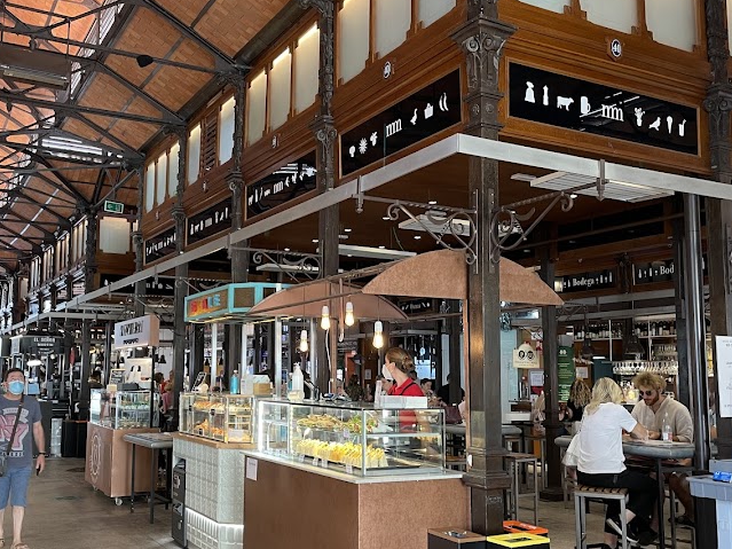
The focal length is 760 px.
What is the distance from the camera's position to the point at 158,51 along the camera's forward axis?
10.8 metres

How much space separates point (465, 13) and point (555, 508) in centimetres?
674

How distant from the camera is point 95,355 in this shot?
23447 millimetres

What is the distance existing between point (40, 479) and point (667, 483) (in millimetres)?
9507

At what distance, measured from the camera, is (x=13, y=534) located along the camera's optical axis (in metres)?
7.72

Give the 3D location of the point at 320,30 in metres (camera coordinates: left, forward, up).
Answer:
(0.50, 8.18, 2.61)

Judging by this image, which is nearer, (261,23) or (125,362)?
(261,23)

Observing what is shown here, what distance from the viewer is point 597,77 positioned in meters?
6.54

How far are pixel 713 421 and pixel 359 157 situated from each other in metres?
4.01

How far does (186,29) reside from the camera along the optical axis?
10032 mm

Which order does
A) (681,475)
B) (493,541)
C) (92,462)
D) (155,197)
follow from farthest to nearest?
(155,197), (92,462), (681,475), (493,541)

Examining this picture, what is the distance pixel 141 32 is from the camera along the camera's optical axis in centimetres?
1065

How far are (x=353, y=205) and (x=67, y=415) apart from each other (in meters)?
11.6

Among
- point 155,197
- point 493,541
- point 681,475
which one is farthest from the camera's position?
point 155,197

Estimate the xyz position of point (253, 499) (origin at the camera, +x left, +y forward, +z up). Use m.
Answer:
(0.93, 6.18, -1.86)

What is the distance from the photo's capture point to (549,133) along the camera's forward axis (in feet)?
20.3

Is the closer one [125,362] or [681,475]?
[681,475]

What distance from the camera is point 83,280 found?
59.3 ft

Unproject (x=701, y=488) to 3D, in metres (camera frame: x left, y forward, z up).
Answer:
(-2.55, 5.92, -1.64)

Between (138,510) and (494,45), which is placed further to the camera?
(138,510)

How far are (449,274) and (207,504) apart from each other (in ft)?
11.3

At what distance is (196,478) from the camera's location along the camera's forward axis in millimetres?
7463

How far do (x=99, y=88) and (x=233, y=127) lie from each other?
3.54m
